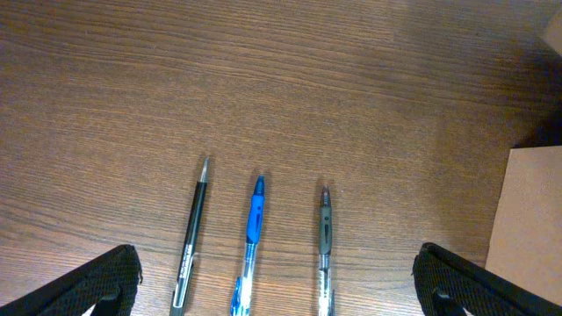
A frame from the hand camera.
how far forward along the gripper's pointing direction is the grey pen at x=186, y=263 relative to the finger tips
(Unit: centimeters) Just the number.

10.6

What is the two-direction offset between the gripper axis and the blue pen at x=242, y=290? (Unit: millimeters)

left 33 and down 135

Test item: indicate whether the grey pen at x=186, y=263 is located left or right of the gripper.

left

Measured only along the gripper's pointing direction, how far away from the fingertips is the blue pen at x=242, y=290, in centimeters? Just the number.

9.8

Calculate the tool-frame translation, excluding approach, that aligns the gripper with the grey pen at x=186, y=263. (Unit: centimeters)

left 8.1 and down 11.4

